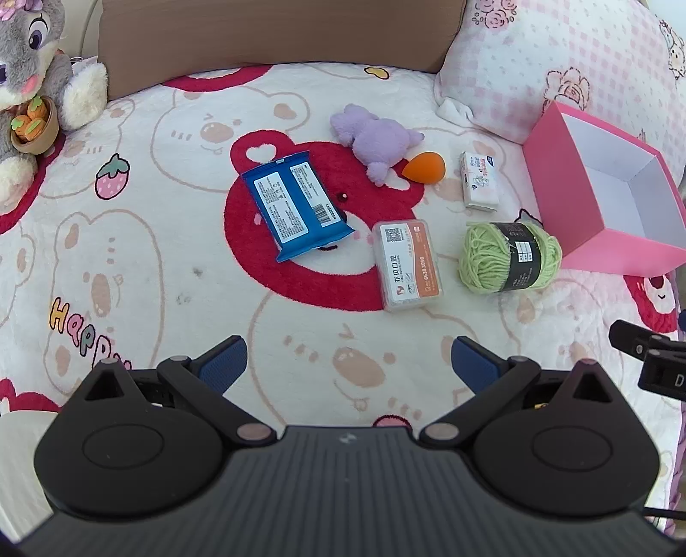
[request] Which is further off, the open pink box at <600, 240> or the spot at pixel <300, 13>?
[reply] the spot at pixel <300, 13>
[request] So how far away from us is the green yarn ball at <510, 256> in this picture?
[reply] 0.282 meters
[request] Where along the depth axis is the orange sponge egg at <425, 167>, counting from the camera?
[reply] 0.369 meters
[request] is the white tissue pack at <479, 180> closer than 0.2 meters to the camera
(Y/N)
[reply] N
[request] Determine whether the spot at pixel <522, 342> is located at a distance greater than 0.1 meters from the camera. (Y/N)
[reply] Y
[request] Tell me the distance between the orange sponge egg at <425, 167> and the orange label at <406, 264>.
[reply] 0.134 meters
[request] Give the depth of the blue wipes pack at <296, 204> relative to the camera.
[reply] 0.337 meters
